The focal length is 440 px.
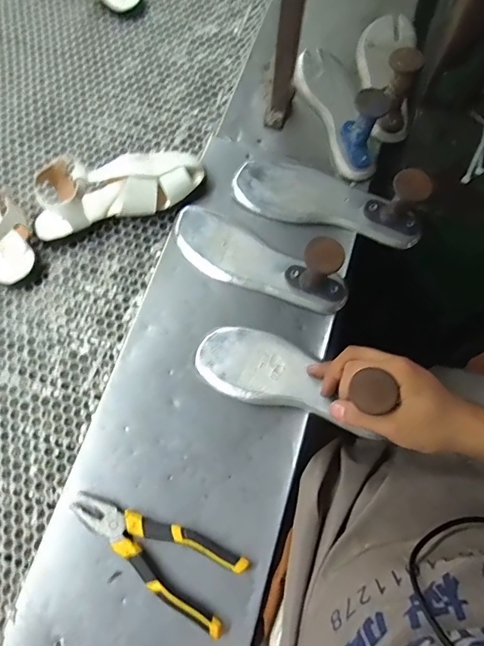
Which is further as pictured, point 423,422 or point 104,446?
point 104,446

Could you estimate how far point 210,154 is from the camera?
63.3 cm

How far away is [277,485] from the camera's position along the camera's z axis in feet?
1.641

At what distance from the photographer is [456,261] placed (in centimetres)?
78.1

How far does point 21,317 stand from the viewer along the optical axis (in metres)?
0.593

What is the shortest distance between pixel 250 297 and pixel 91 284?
224 mm

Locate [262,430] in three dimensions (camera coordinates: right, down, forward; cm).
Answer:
(2.4, 12.7, 51.5)

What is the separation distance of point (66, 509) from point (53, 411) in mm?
122

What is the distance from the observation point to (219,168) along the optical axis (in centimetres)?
63.4

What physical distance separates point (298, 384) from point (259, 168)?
31.7 centimetres

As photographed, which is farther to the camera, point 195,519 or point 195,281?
point 195,281

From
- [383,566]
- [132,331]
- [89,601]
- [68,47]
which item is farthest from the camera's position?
[68,47]

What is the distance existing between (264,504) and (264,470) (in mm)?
37

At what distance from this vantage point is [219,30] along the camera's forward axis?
0.773 m

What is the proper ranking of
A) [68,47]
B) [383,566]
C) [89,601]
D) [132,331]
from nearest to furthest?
[383,566]
[89,601]
[132,331]
[68,47]

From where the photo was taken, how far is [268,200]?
1.995ft

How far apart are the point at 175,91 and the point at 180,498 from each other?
62.6 centimetres

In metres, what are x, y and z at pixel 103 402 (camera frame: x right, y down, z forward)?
(-0.172, 0.098, 0.543)

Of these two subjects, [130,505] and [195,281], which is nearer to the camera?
[130,505]

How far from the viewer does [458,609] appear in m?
0.325

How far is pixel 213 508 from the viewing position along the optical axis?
49.3 centimetres

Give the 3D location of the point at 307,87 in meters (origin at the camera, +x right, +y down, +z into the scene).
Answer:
(0.103, -0.369, 0.684)

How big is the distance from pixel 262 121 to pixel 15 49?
46.5 cm
